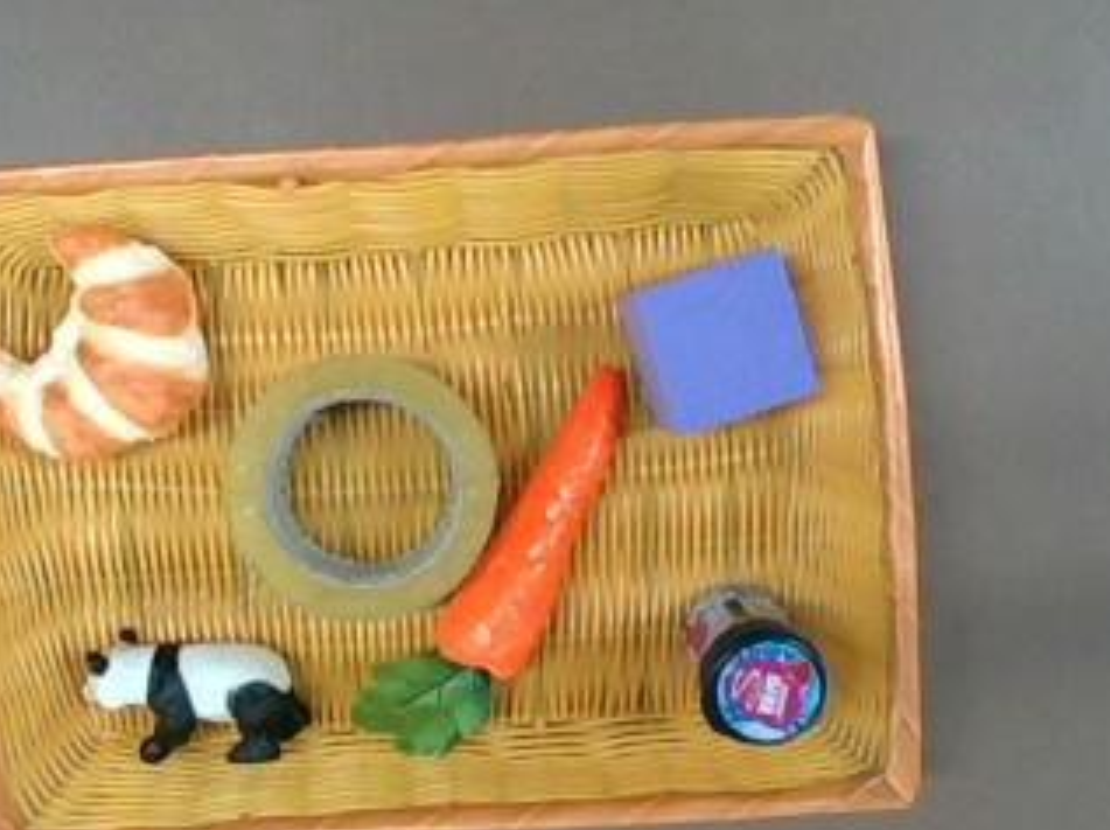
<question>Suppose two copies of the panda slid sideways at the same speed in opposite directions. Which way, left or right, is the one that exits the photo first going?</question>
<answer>Left.</answer>
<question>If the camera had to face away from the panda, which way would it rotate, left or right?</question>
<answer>Right.</answer>
